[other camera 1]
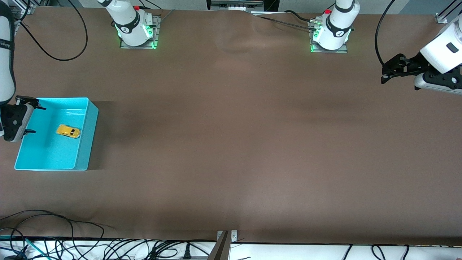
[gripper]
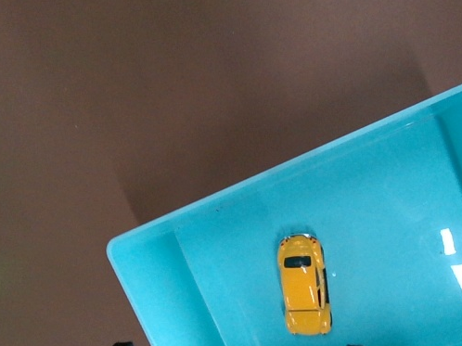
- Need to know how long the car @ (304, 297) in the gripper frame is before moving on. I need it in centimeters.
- Estimated 10.3 cm.
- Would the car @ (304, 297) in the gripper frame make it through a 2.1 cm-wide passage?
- no
